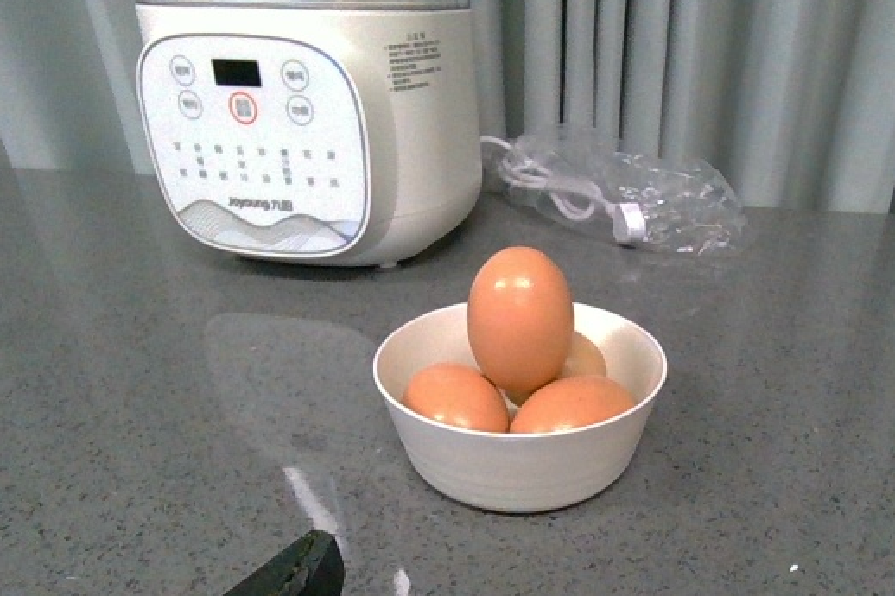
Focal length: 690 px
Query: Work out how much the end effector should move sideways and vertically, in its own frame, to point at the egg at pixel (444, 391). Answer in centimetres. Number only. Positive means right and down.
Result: -5.1, 6.3
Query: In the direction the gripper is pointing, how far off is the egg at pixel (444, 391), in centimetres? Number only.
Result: 16.0
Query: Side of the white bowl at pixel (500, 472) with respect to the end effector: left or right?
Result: left
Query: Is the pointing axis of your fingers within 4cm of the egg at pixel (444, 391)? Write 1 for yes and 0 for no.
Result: 0
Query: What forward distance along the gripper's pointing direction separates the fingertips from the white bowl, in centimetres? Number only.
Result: 12.6
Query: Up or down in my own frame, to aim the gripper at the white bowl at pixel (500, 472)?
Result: down
